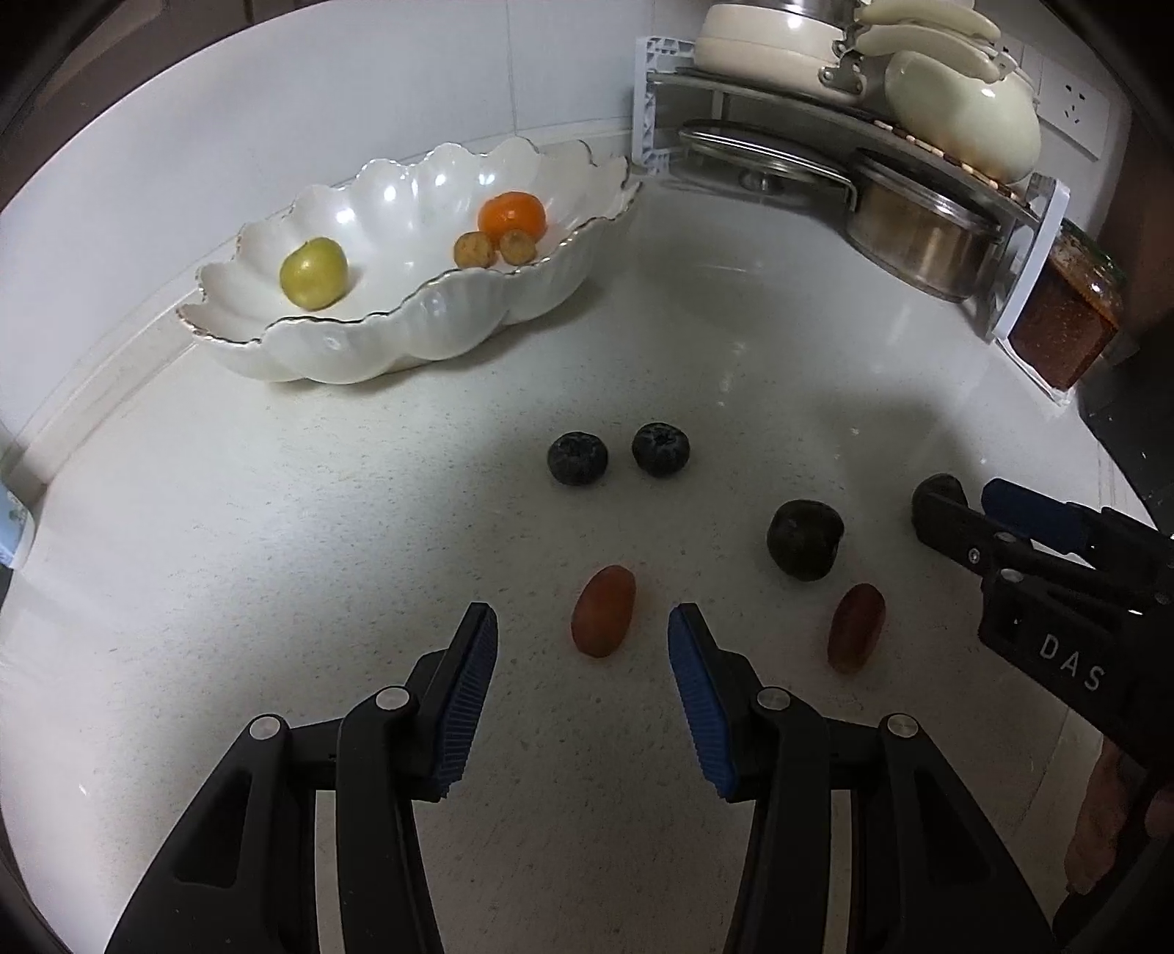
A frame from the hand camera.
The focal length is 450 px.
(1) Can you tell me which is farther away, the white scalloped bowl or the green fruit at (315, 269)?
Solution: green fruit
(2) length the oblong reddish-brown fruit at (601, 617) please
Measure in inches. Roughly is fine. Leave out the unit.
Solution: 1
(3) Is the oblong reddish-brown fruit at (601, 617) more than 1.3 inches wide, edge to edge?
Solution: no
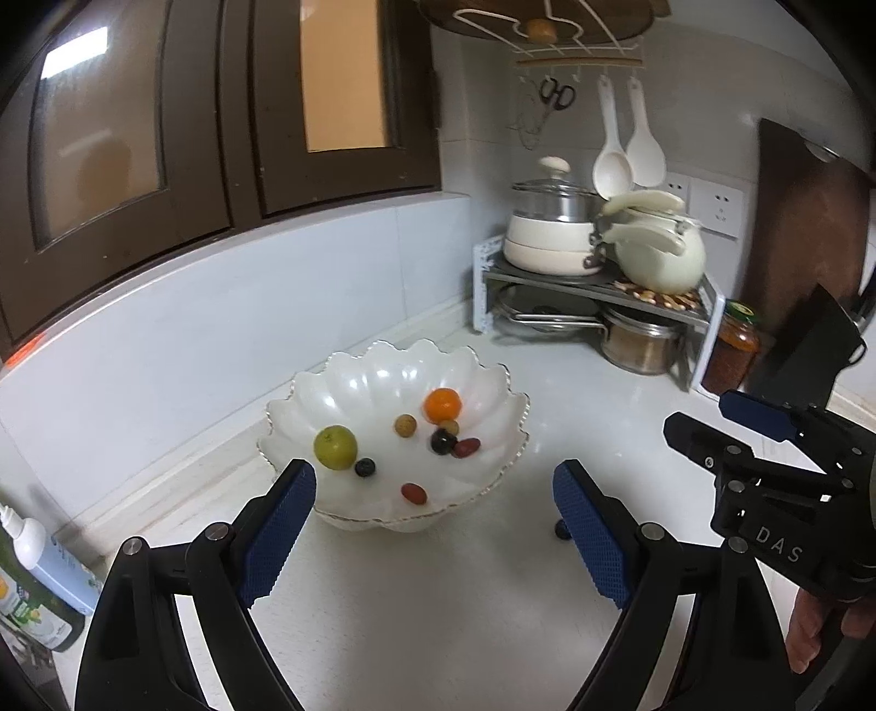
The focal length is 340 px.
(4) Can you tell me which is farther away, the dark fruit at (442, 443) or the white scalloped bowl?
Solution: white scalloped bowl
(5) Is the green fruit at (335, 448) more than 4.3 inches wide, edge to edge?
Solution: no
